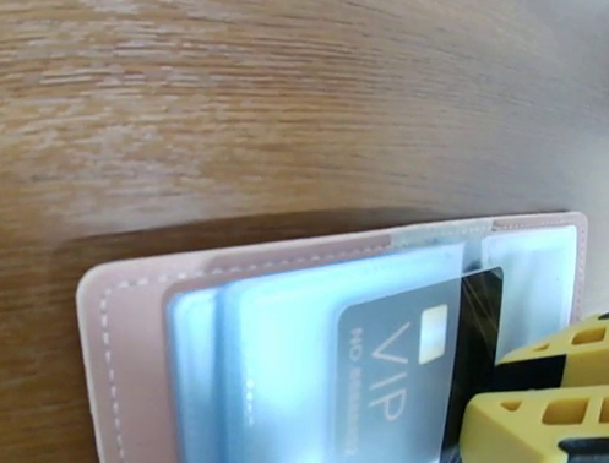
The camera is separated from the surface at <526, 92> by 13 cm.
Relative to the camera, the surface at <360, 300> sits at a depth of 9 cm.
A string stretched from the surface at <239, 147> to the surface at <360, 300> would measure 4 cm.
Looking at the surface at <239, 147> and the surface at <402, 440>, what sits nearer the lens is the surface at <239, 147>.
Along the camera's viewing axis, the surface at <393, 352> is 10 cm out.
